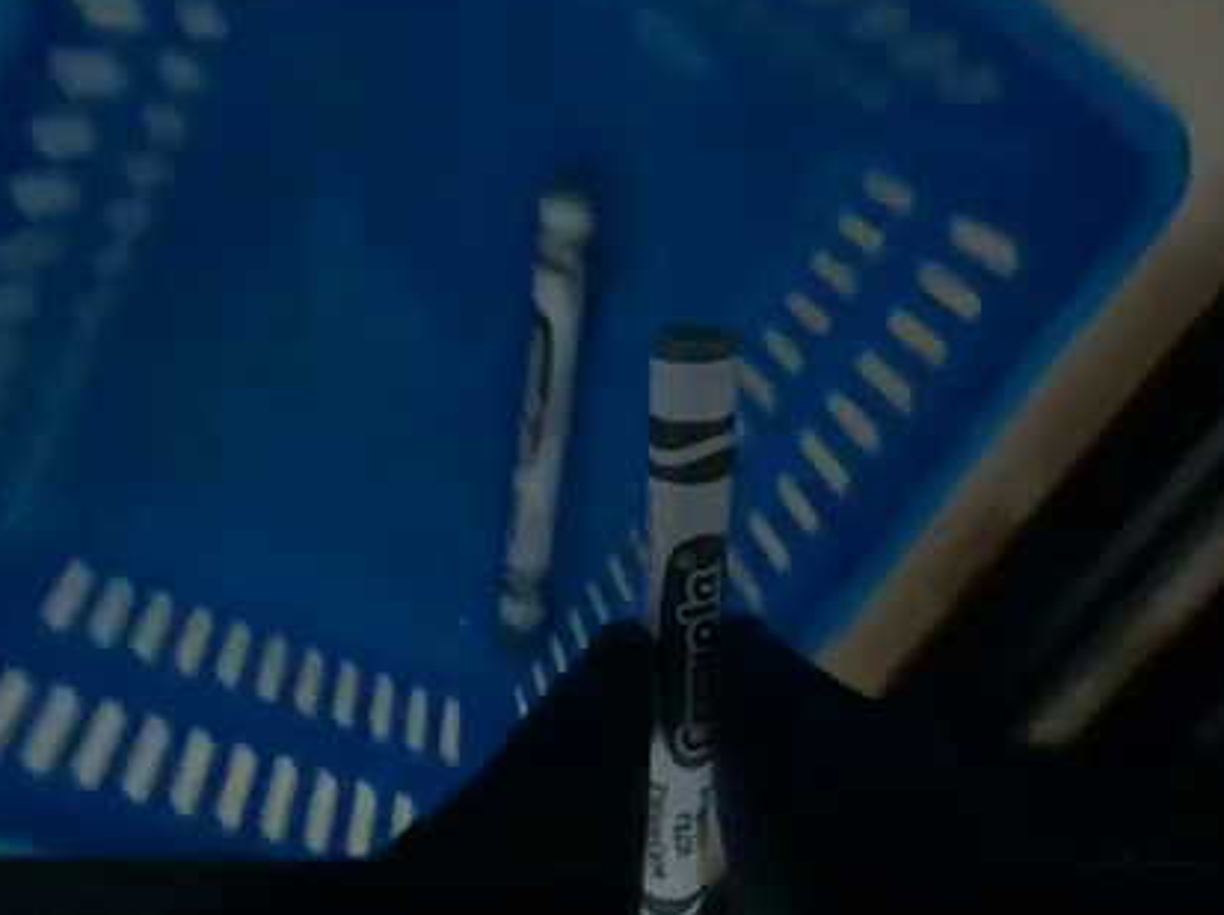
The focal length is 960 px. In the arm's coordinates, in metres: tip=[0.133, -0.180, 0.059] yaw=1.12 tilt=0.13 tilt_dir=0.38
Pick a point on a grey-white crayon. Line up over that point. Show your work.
Grey-white crayon: at (686, 555)
Where the gripper would land: (629, 450)
Error right in the image ≈ -0.001 m
Error up in the image ≈ 0.016 m (as if seen from straight overhead; perspective puts the point's pixel below the landing spot)
Image right, in the arm's axes = (cos(yaw), sin(yaw)) = (cos(1.12), sin(1.12)) = (0.436, 0.900)
Image up, in the arm's axes = (-sin(yaw), cos(yaw)) = (-0.900, 0.436)
Move = error right × image right + error up × image up = -0.001 × (0.436, 0.900) + 0.016 × (-0.900, 0.436) = (-0.015, 0.006) m
New position = tip + move = (0.133, -0.180) + (-0.015, 0.006) = (0.118, -0.174) m
Distance to move = √((-0.015)² + 0.006²) = 0.016 m
Lined up already (within 0.02 m)? 0.016 < 0.02, so yes
